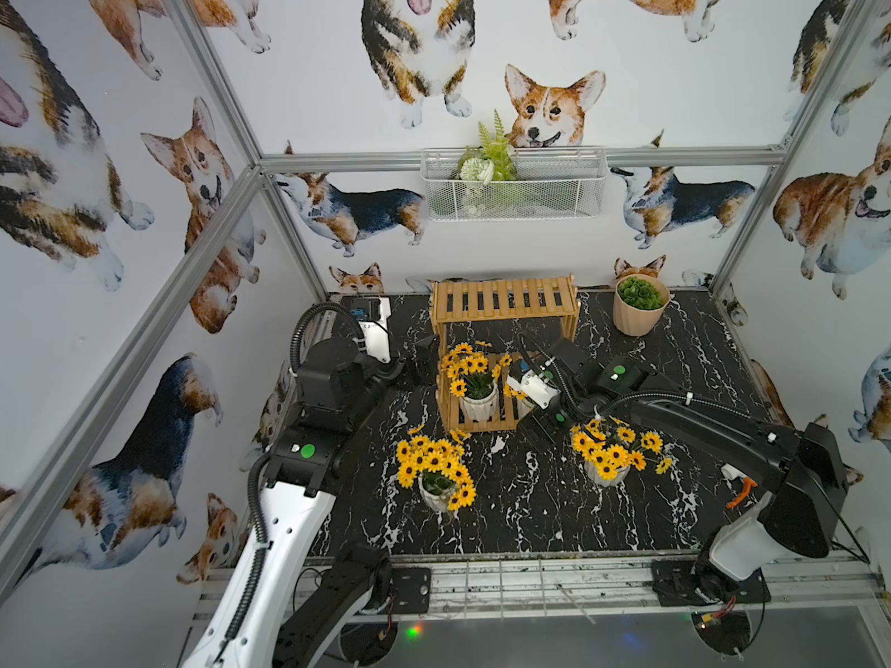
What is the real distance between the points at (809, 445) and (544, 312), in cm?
47.6
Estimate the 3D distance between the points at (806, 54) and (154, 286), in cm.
125.8
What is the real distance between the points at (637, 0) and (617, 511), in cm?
97.1
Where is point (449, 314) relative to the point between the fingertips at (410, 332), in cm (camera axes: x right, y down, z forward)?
4.7, -3.4, 13.8
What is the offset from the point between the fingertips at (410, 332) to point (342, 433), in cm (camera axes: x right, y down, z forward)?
-4.1, 12.0, -18.1
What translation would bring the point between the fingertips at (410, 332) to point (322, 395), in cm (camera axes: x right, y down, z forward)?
-4.9, 6.8, -21.8
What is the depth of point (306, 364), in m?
0.470
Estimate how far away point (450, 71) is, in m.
0.817
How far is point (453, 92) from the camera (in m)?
0.860
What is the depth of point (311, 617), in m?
0.528
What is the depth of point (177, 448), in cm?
69.8
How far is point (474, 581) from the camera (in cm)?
76.9
